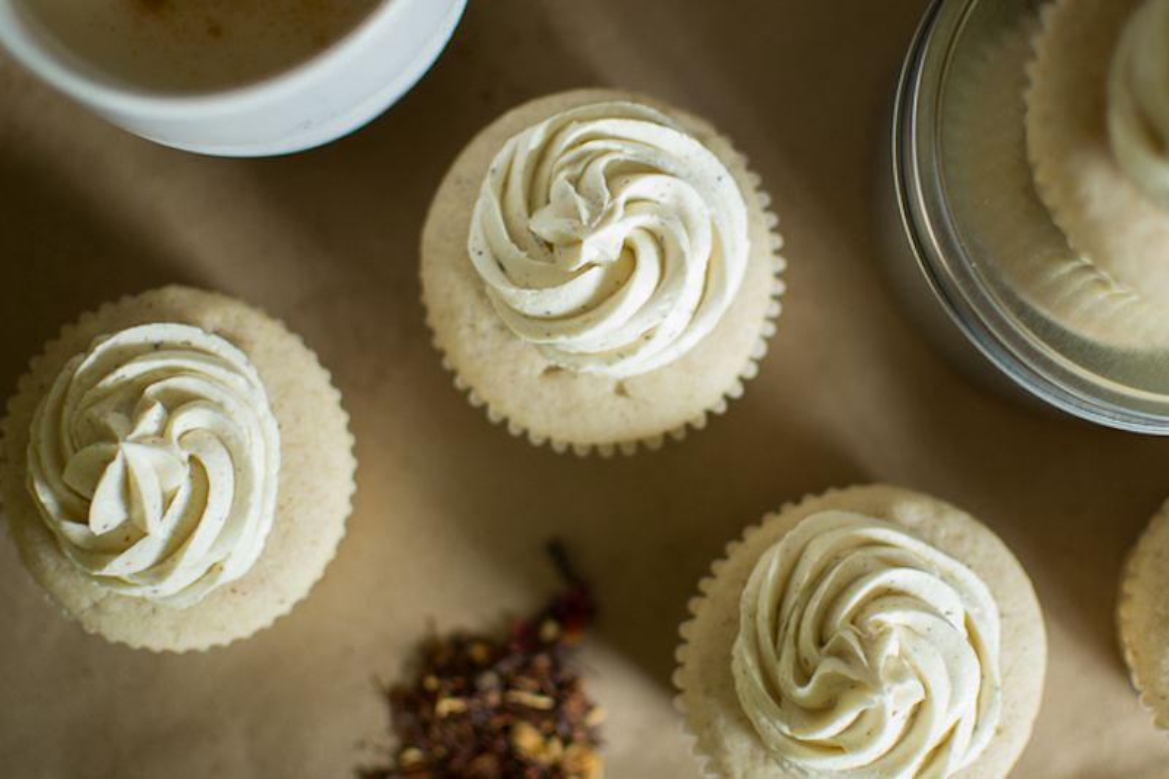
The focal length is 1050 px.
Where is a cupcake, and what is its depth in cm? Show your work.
Pixel: (862, 646)
Edge pixels: (681, 664), (1041, 626)
Apparent size = √((1041 − 681)² + (664 − 626)²) = 362 px
True size ≈ 6.7 cm
Distance from the camera = focal length × true size / apparent size = 1050 × 6.7 / 362 = 19.4 cm
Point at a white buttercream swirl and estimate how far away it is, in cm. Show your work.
Pixel: (157, 464)
Edge pixels: (148, 326), (168, 604)
Apparent size = √((168 − 148)² + (604 − 326)²) = 279 px
True size ≈ 5.2 cm
Distance from the camera = focal length × true size / apparent size = 1050 × 5.2 / 279 = 19.6 cm
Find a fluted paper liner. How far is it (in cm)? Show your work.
Pixel: (922, 522)
Edge pixels: (680, 662), (1033, 595)
Apparent size = √((1033 − 680)² + (662 − 595)²) = 359 px
True size ≈ 7.2 cm
Distance from the camera = focal length × true size / apparent size = 1050 × 7.2 / 359 = 21.1 cm
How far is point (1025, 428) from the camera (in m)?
0.228
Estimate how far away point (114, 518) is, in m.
0.191
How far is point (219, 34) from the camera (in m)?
0.162
